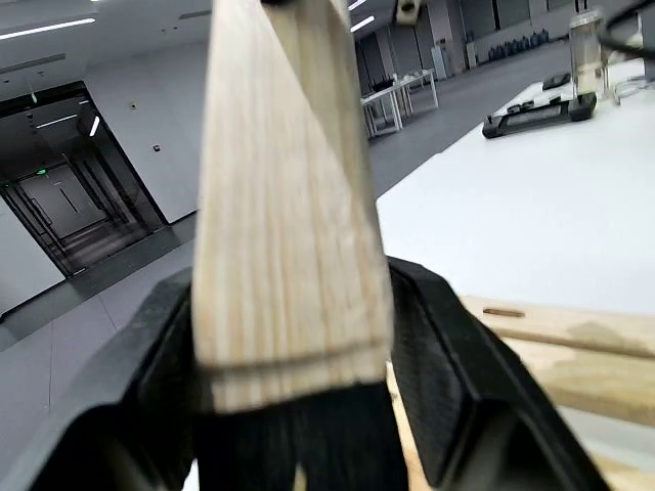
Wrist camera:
Please give distance of the point at x=375, y=296 from the leg at pixel x=287, y=205. Use inches. Answer: 1.1 inches
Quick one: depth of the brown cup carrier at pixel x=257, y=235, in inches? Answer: not in the image
Tell me if the point at x=245, y=30 is nearer to the camera than 2 inches. Answer: no
